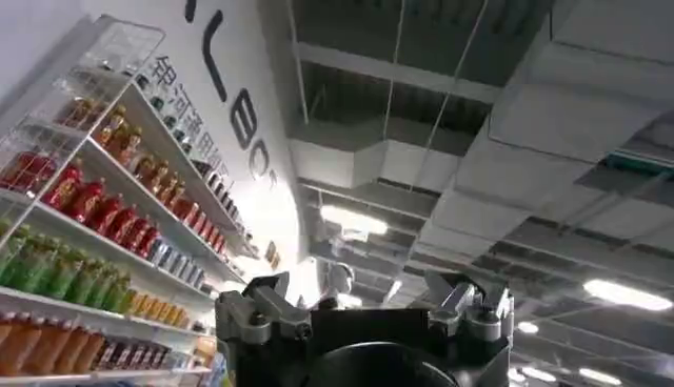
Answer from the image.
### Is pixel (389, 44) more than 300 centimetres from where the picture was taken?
Yep

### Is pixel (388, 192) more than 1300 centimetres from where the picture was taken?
Nope

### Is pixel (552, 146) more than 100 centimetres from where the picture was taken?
Yep

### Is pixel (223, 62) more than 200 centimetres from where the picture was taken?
Yep

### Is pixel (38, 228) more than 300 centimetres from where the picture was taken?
Nope

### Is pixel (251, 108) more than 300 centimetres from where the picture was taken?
Yep

